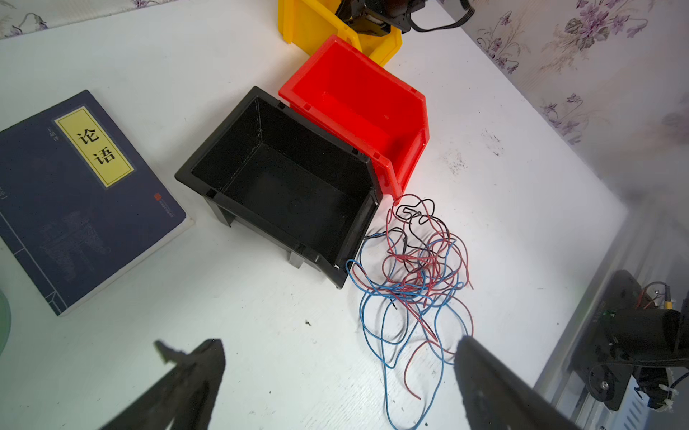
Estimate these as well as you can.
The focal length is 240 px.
(1) Distance from camera: which is greater, the dark blue book at x=89, y=212 or the red plastic bin at x=343, y=91? Reply in plain English.
Solution: The red plastic bin is further.
(2) Not the length, the width: how wide is the black plastic bin at x=278, y=173? Reply in plain English.
Solution: Probably around 11.8 centimetres.
(3) Where along the depth axis is the black plastic bin at x=278, y=173, counting from the camera? Reply in plain English.
Solution: Somewhere near 30.6 centimetres.
